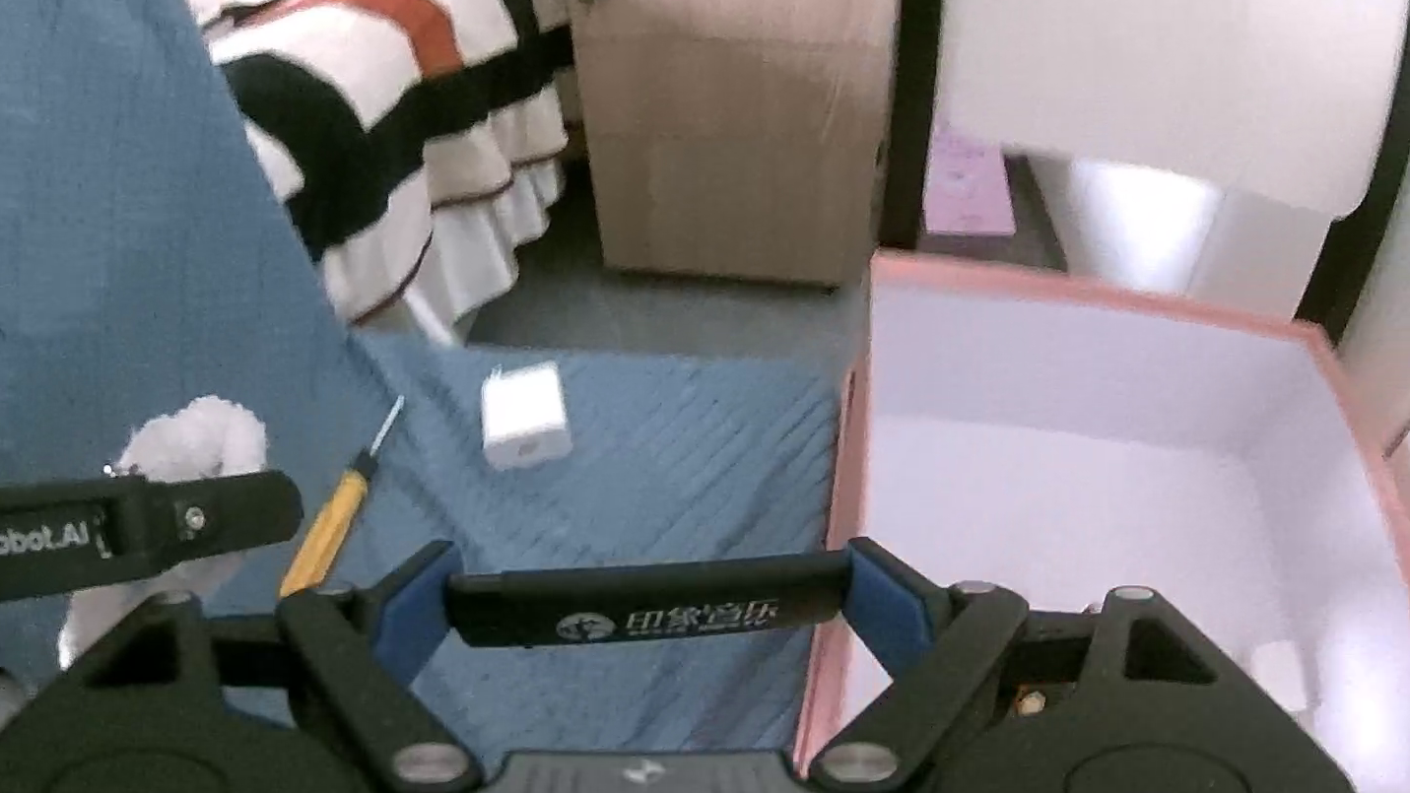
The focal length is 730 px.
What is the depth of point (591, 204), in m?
1.321
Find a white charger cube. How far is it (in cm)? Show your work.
Pixel: (525, 419)
Edges: (515, 368), (531, 468)
Span in the image = √((531 − 515)² + (468 − 368)²) = 101 px
True span ≈ 6.6 cm
Distance = focal length × true span ÷ span in the image = 730 × 6.6 ÷ 101 = 47.7 cm
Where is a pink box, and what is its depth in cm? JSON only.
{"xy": [1129, 478], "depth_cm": 40.1}
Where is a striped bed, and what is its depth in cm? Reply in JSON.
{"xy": [400, 64], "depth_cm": 65.8}
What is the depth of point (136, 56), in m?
0.325
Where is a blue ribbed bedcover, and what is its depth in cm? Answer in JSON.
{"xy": [656, 458], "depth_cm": 44.5}
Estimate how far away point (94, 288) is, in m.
0.328
